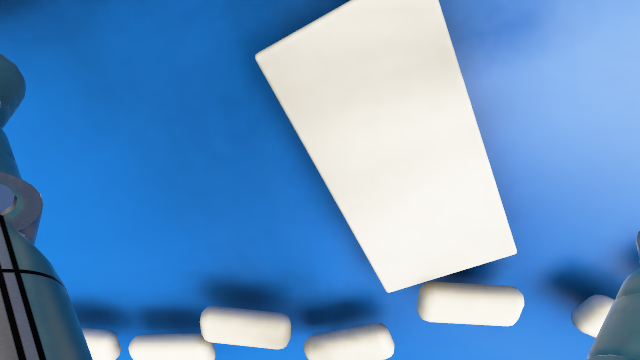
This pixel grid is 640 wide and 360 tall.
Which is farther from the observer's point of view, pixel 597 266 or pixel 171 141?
pixel 597 266

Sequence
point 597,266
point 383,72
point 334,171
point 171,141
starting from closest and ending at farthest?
point 383,72
point 334,171
point 171,141
point 597,266

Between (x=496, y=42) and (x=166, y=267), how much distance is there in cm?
21.8

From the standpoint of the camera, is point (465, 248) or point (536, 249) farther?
point (536, 249)

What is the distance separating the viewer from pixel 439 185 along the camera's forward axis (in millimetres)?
152

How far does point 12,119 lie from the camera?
0.172m

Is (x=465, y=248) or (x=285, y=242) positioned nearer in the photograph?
(x=465, y=248)

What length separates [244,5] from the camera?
141 millimetres

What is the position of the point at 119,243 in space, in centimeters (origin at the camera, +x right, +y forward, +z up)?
(-12.3, 20.6, -3.9)

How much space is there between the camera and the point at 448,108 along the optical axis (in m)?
0.136

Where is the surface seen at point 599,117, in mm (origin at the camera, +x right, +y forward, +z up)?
(127, 153, 29)

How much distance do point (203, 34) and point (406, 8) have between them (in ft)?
0.283

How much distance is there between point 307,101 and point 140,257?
15.3 cm

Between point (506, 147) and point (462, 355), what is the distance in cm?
15.7

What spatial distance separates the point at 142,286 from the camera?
223 millimetres

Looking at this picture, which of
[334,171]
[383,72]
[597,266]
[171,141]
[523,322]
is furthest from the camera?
[523,322]

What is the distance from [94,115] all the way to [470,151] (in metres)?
0.180

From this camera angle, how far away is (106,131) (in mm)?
172

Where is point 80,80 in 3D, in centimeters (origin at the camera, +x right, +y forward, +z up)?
(-11.4, 16.0, 4.7)

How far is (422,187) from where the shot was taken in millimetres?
153

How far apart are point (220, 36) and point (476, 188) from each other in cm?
13.2

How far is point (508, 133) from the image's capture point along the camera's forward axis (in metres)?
0.159

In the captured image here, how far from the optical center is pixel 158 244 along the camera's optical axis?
0.205 metres
